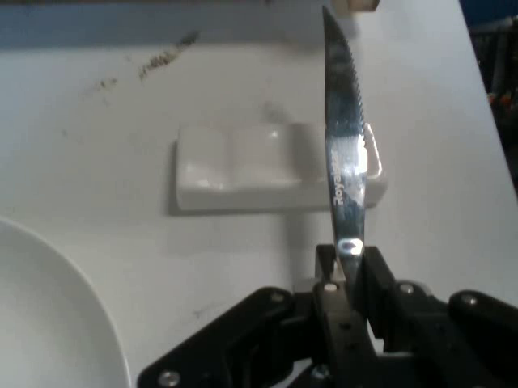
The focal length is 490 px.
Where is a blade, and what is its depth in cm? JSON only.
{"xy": [343, 137], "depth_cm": 18.4}
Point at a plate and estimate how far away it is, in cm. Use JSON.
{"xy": [57, 315], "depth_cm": 20.1}
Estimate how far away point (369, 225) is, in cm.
24.8
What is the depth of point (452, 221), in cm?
25.3
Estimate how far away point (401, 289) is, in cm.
14.1
